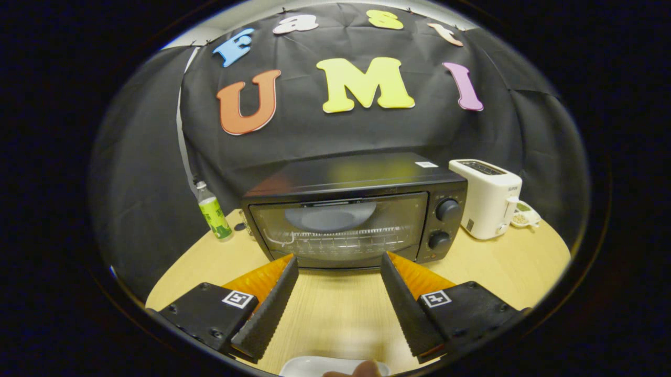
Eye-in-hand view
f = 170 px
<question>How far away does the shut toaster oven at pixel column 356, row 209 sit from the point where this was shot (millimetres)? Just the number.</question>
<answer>197</answer>
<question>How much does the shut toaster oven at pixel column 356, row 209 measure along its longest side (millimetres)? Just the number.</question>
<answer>106</answer>
